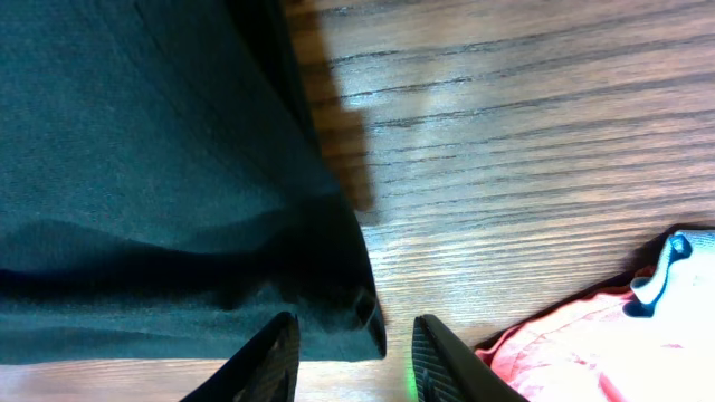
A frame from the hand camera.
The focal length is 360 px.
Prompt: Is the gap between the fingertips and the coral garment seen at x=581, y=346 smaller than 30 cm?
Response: Yes

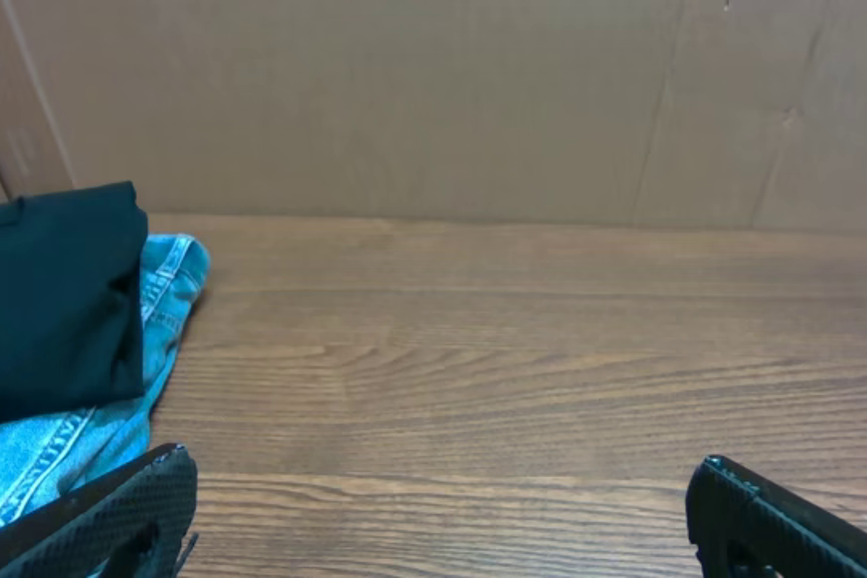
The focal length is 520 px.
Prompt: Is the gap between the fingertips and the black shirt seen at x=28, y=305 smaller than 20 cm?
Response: No

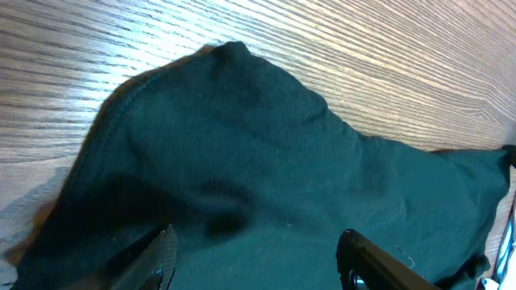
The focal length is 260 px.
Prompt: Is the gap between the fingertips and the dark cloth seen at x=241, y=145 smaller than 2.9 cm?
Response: No

